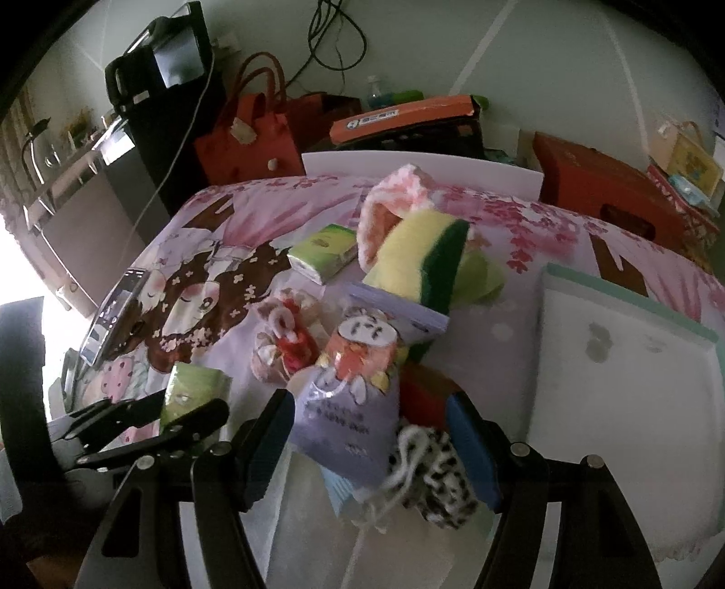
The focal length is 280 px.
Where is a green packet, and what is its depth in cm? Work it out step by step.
Pixel: (328, 250)
Opposite edges: (299, 272), (350, 229)
Apparent size = √((350 - 299)² + (272 - 229)²) = 67 px
Real size ≈ 6.8 cm
Distance = focal length · real size / apparent size = 280 · 6.8 / 67 = 28.4 cm
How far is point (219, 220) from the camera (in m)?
0.37
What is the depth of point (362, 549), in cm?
12.8
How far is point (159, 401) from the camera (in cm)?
15.9
